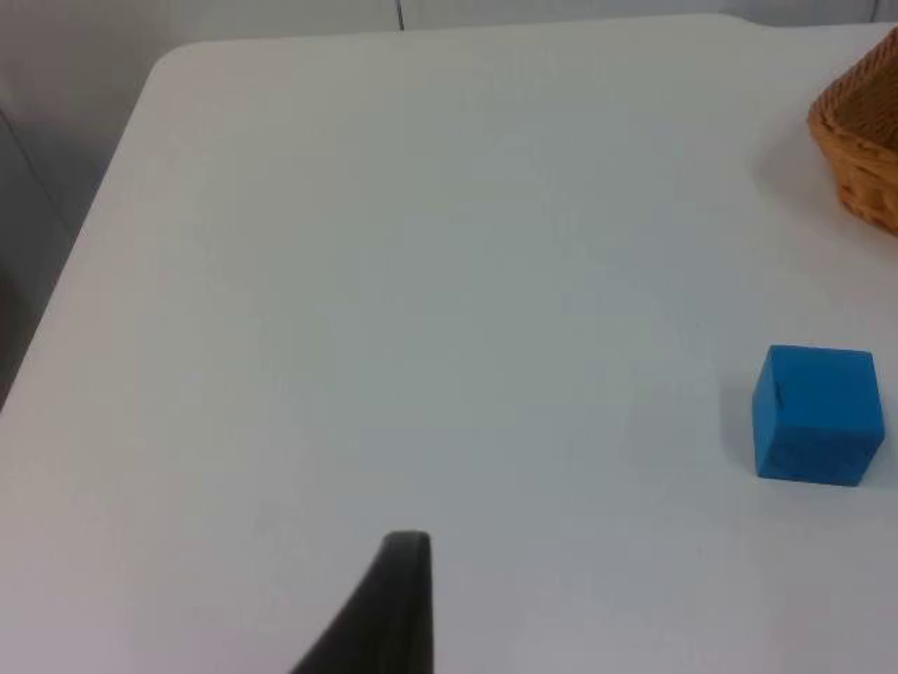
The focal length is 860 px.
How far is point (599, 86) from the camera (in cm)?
67.1
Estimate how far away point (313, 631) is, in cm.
40.7
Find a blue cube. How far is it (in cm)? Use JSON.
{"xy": [815, 400], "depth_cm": 41.3}
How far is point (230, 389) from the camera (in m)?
0.504
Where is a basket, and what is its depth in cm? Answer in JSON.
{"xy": [852, 120], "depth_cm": 54.8}
